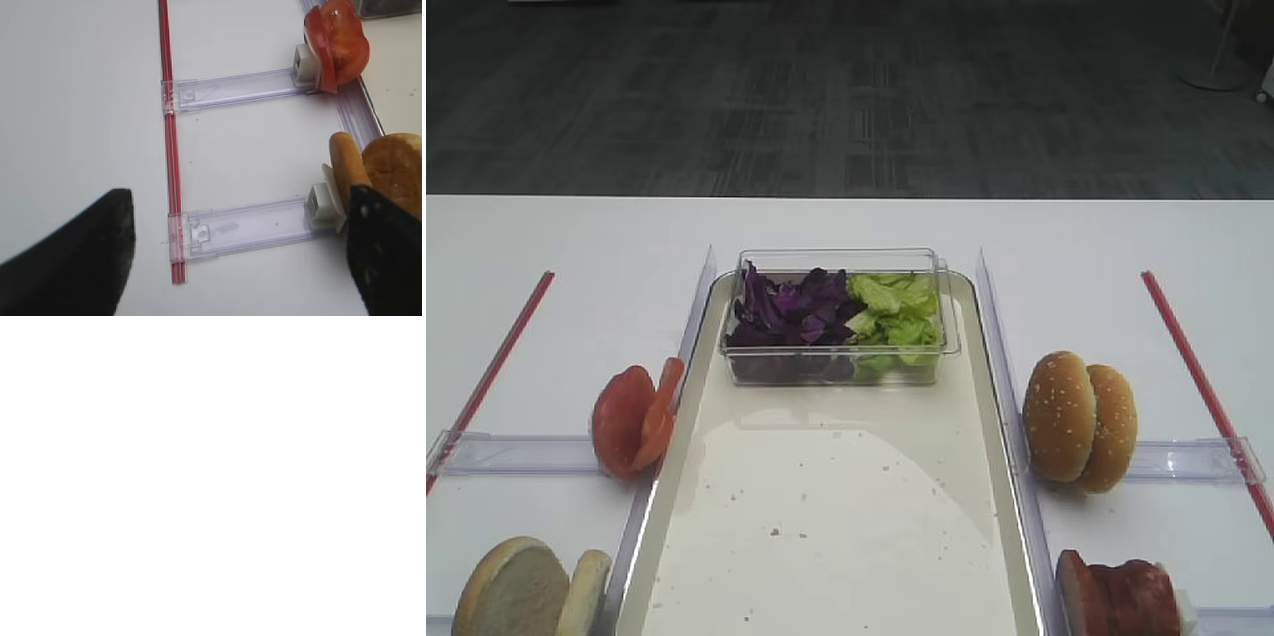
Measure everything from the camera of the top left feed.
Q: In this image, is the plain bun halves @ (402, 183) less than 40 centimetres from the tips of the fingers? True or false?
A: true
